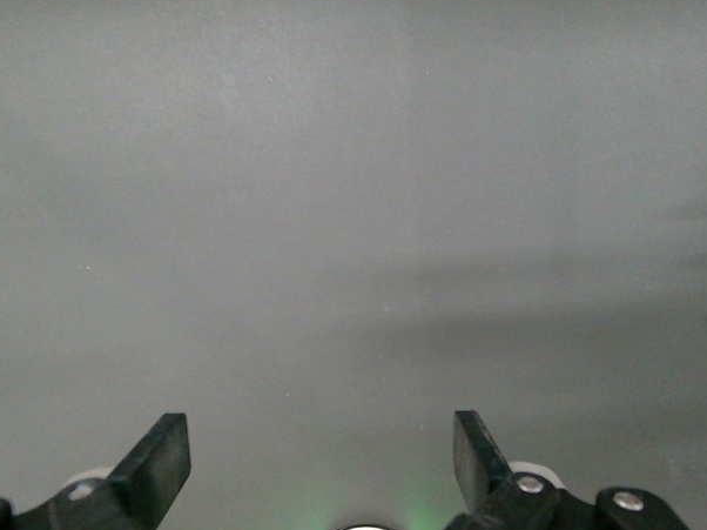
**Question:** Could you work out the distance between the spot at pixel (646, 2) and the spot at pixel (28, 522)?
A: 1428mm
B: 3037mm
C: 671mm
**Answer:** C

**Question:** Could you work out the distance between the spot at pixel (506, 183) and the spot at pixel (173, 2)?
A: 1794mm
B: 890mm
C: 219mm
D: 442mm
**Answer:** D

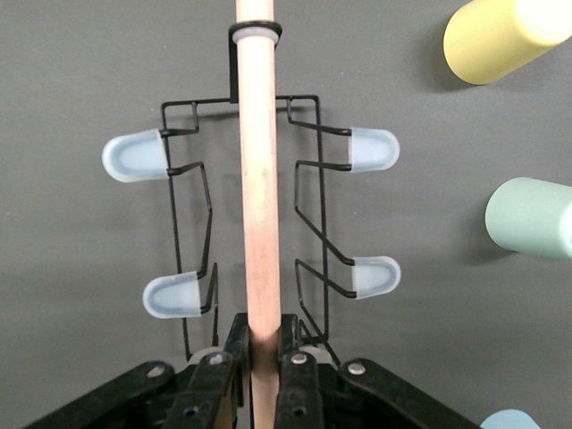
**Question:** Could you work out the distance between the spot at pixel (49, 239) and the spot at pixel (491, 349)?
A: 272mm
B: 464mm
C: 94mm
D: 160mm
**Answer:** B

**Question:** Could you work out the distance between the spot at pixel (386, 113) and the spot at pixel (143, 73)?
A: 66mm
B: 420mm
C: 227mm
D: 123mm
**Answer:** C

